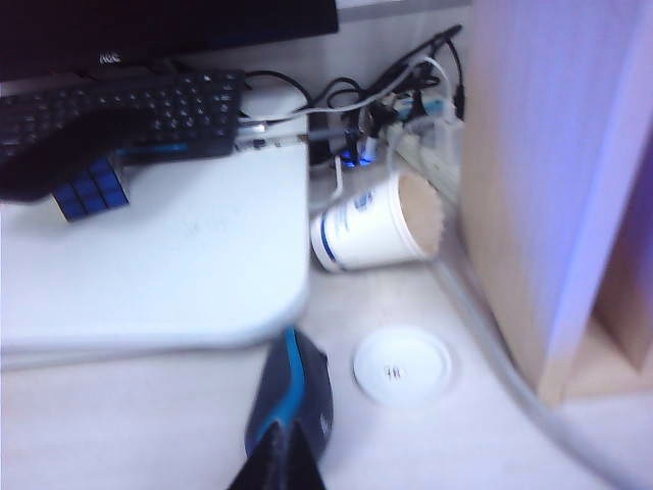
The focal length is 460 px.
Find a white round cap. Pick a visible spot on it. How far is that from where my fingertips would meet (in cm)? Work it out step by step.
Where the fingertips would meet: pixel (288, 424), depth ≈ 9.6 cm
White round cap: pixel (403, 365), depth ≈ 33.9 cm
Ahead = object depth - fingertip depth = 33.9 - 9.6 = 24.3 cm
Right of the fingertips ≈ 6.1 cm
Down from the fingertips ≈ 5.2 cm
Straight-line distance = √(ahead² + right² + down²) = √(24.3² + 6.1² + 5.2²) = 25.6 cm
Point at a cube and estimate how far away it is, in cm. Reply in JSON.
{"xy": [95, 190], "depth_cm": 43.6}
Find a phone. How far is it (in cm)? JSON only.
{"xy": [61, 153], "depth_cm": 41.2}
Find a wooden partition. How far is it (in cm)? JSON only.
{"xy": [541, 174], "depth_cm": 26.1}
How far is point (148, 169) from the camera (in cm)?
51.4
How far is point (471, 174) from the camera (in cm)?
39.6
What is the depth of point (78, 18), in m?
0.529
